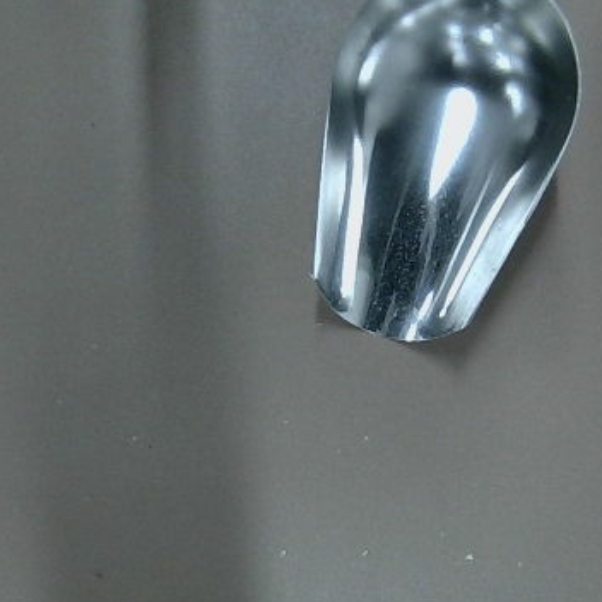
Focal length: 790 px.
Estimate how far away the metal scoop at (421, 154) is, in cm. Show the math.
True span ≈ 9.0 cm
Edge pixels: (326, 140), (551, 175)
Apparent span = sqrt((551 - 326)^2 + (175 - 140)^2) = 228 px
Distance from the camera = focal length * true span / apparent span = 790 * 9.0 / 228 = 31.2 cm
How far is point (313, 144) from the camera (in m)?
0.34
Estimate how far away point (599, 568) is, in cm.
34.7
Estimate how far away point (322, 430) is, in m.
0.35
